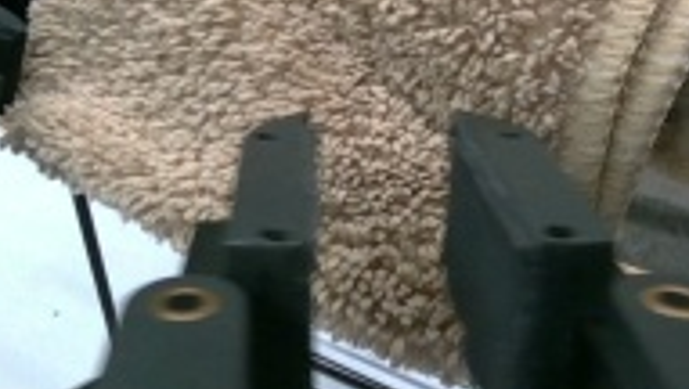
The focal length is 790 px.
1. Please report the distance between the lens and pixel column 658, row 261. No need to be exact. Tell me briefly.
Close to 52 inches.
2. Out of pixel column 640, row 235 and pixel column 463, row 34, which is closer in? Tell me briefly.
That's pixel column 463, row 34.
3. What's the as-the-crow-flies distance from pixel column 182, row 221 to pixel column 236, row 268? No need to be exact. Tell me briefly.
Looks like 3 inches.
